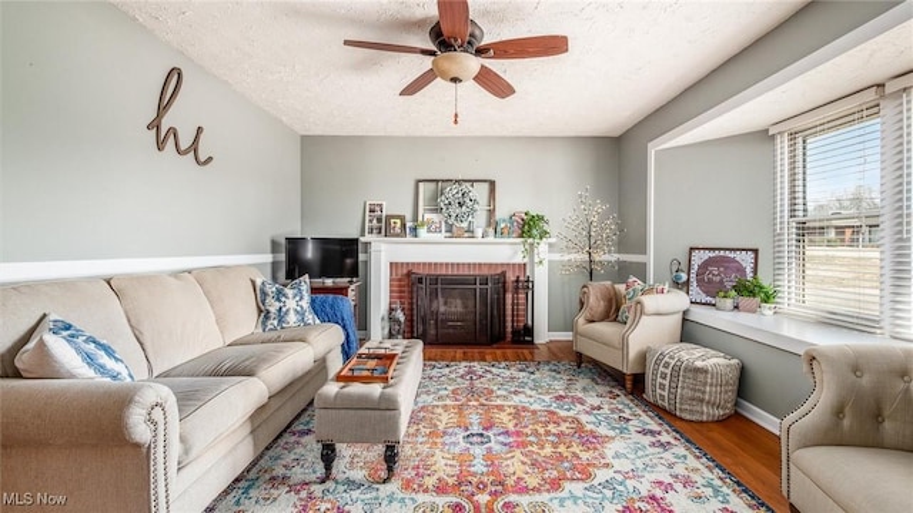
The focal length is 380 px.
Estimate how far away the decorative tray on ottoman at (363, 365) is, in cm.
219.7
